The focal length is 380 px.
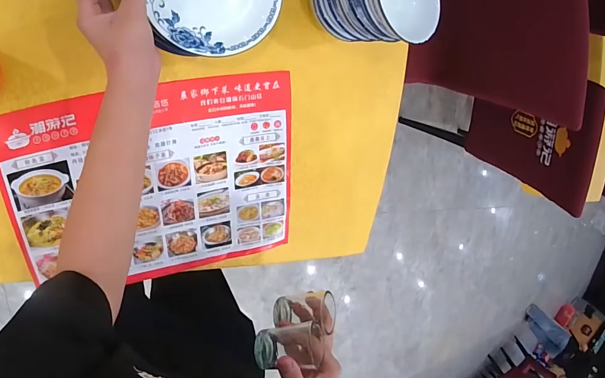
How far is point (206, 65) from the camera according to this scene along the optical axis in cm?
47.1

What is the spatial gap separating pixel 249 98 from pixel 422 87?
1294 millimetres

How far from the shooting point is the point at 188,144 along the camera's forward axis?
1.622 feet

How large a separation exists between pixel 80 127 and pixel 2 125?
0.340ft

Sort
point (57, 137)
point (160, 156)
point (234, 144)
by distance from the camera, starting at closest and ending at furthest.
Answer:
point (57, 137)
point (160, 156)
point (234, 144)

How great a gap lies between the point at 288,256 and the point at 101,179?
1.284 feet

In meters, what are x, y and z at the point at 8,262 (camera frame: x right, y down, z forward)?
(-0.407, 0.100, 0.404)

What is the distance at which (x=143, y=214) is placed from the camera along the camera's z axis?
0.497 m

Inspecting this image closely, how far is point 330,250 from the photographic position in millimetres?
699

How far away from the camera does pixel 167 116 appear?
46.5 centimetres

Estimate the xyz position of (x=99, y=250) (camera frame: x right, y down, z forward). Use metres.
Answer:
(-0.196, 0.059, 0.325)

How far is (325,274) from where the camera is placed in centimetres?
172.5

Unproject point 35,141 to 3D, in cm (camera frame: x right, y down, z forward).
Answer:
(-32.5, -6.9, 38.1)

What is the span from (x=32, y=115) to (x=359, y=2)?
0.417 metres

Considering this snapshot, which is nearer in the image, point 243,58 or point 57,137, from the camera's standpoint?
point 57,137

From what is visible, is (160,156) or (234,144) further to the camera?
(234,144)

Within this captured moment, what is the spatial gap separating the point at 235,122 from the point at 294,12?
184 millimetres

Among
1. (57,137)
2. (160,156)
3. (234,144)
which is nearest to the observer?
(57,137)

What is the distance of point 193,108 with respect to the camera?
0.482 m

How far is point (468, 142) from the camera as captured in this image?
51.06 inches

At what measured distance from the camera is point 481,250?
7.759ft

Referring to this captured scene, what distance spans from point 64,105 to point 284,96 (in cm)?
30.3
